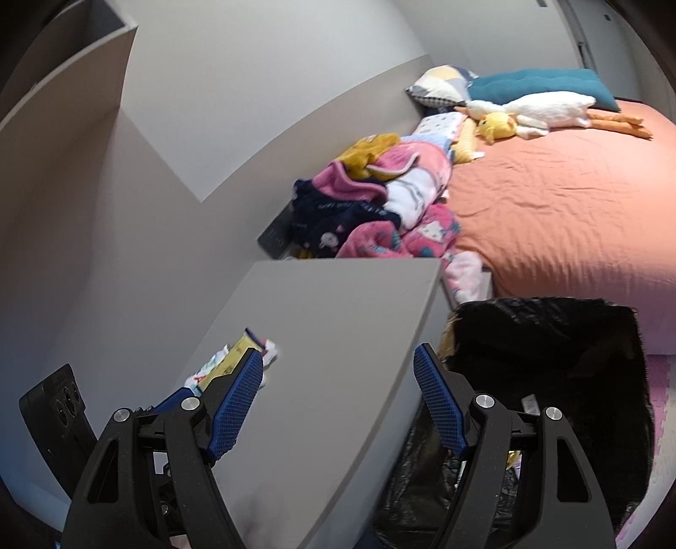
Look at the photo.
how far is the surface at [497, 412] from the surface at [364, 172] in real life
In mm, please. 730
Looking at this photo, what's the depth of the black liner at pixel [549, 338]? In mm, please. 293
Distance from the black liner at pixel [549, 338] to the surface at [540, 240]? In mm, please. 401
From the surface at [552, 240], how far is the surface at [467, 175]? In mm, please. 489
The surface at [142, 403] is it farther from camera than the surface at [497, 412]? Yes
